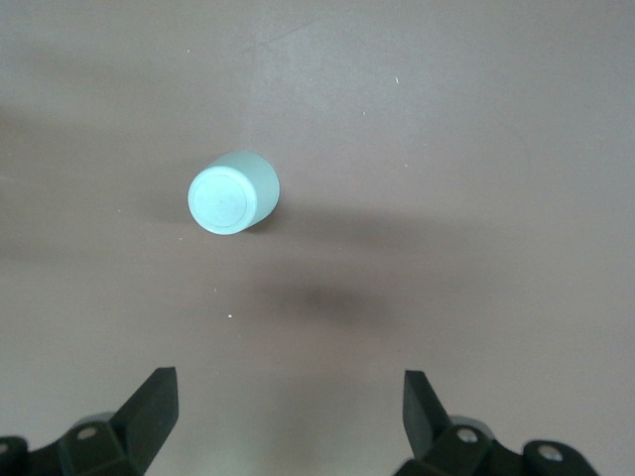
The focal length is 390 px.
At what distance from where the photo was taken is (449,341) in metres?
0.424

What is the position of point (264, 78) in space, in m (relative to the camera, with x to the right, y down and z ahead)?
(-0.053, -0.152, 0.362)

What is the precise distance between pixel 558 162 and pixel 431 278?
0.167 m

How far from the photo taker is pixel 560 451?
94mm

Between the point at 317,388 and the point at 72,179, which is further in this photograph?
the point at 317,388

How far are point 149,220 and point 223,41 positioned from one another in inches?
7.65

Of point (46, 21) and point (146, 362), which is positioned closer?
point (46, 21)

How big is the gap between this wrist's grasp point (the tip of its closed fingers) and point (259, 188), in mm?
194

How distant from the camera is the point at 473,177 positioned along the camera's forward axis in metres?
0.377

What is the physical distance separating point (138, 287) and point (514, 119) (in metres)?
0.425

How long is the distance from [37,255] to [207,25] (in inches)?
12.08

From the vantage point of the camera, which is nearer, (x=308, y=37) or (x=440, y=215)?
(x=308, y=37)

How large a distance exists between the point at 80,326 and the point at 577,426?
59.2 centimetres

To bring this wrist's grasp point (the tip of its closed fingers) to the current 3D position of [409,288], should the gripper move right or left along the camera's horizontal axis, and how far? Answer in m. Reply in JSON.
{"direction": "right", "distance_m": 0.106}

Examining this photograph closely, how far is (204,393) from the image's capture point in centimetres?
45.7

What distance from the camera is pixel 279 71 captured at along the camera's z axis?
0.360 meters

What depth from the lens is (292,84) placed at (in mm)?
363

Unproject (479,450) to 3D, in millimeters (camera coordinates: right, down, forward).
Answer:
(41, 55, 98)

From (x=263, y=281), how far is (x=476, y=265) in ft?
0.742

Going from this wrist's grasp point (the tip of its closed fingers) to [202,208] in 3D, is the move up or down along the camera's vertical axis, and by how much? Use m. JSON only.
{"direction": "up", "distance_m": 0.085}

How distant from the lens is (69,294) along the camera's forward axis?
43.0 cm

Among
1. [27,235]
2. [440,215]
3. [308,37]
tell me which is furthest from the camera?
[27,235]

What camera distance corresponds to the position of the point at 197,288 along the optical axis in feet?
1.382

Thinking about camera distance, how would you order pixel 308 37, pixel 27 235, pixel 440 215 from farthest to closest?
pixel 27 235
pixel 440 215
pixel 308 37

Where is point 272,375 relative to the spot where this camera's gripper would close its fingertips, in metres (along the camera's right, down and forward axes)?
(-0.045, 0.098, 0.282)

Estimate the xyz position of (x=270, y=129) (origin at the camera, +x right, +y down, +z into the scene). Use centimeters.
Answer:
(-4.8, -10.7, 37.4)

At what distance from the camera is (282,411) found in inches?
18.04
